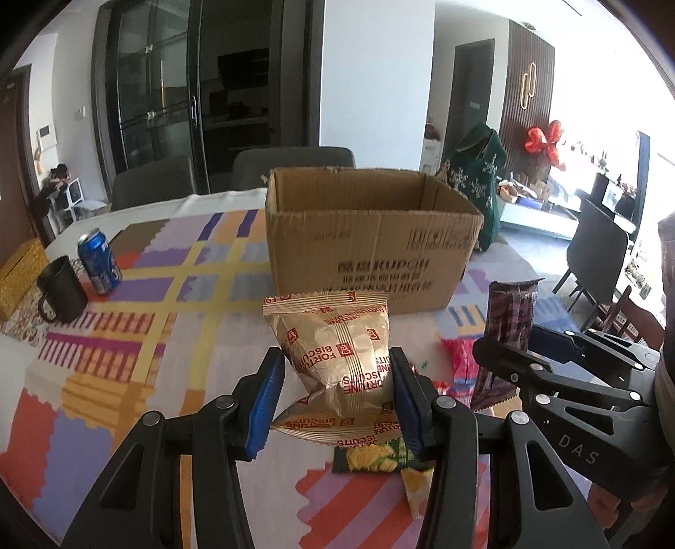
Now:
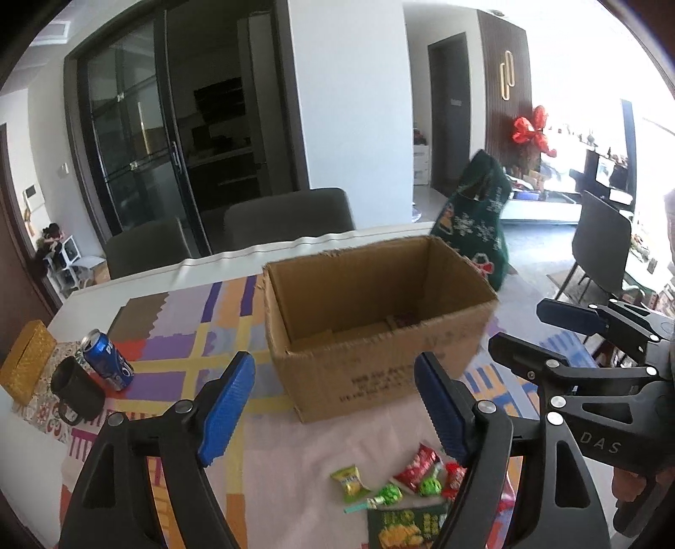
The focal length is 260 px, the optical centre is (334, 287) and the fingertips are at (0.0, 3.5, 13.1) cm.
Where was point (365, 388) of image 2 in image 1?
[350, 283]
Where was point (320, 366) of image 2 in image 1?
[310, 236]
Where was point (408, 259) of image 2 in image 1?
[404, 189]
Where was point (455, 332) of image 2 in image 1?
[441, 237]
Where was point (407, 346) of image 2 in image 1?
[394, 235]
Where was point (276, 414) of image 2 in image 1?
[255, 313]
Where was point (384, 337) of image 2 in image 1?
[374, 214]
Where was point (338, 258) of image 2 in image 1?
[339, 174]
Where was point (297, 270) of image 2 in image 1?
[300, 178]
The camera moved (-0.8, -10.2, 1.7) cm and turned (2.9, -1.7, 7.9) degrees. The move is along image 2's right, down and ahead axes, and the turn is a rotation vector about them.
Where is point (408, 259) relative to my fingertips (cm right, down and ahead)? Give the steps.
Same point in image 1: (404, 189)
Lens distortion: too large to triangulate
Depth ≈ 35.1 cm
Right of the camera ≈ 10.4 cm
Down from the camera ≈ -3.8 cm
Offset = (right, down, depth) - fingertips = (10.4, -3.8, 35.1) - (0.0, 3.5, 13.1) = (10.4, -7.3, 22.0) cm
Is that point where the fingertips would close? no
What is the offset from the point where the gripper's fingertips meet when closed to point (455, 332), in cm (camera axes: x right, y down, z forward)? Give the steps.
Same point in image 1: (441, 237)
Lens distortion: too large to triangulate
Depth ≈ 23.6 cm
Right of the camera ≈ 12.1 cm
Down from the camera ≈ 4.6 cm
Offset = (right, down, depth) - fingertips = (12.1, 4.6, 23.6) - (0.0, 3.5, 13.1) = (12.1, 1.1, 10.5) cm
Is that point where the fingertips would close? no
